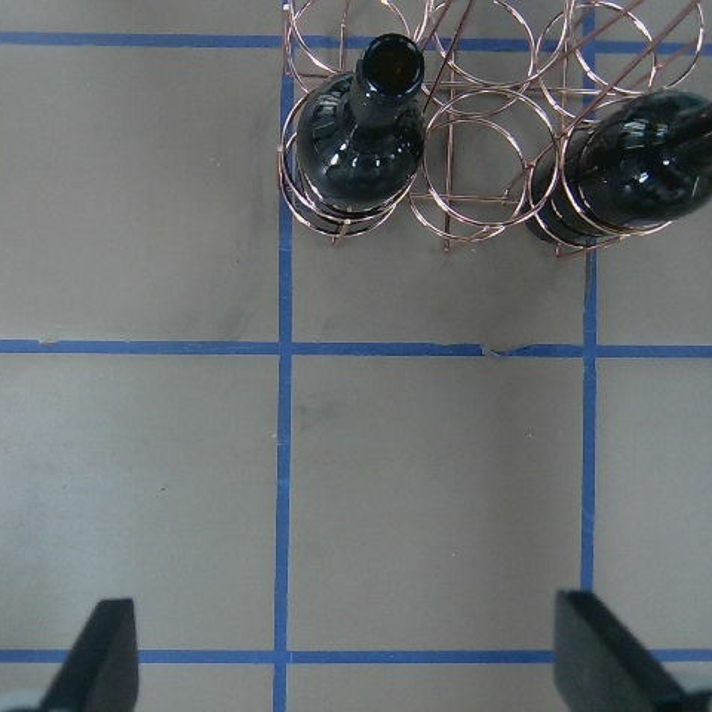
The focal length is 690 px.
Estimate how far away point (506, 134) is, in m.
0.50
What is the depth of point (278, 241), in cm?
53.2
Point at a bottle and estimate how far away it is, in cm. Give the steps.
Position in the image: (653, 162)
Edge pixels: (626, 106), (671, 219)
Apparent size = sqrt((671 - 626)^2 + (219 - 106)^2) = 122 px
Physical size: about 6.7 cm
Depth = focal length * physical size / apparent size = 690 * 6.7 / 122 = 37.9 cm
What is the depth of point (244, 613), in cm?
53.0
